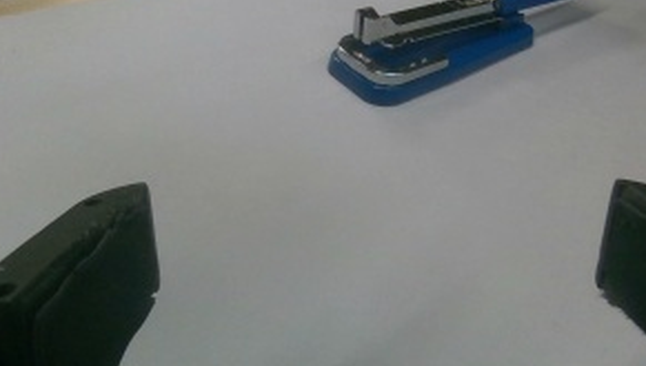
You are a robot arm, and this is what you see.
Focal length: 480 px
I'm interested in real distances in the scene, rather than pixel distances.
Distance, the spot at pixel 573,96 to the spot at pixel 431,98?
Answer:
My estimate is 8.1 centimetres.
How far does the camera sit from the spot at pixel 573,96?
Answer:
The camera is 26.6 centimetres from the spot at pixel 573,96.
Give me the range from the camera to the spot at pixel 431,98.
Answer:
26.2 centimetres or so.
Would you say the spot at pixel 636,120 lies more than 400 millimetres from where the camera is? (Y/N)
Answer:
N
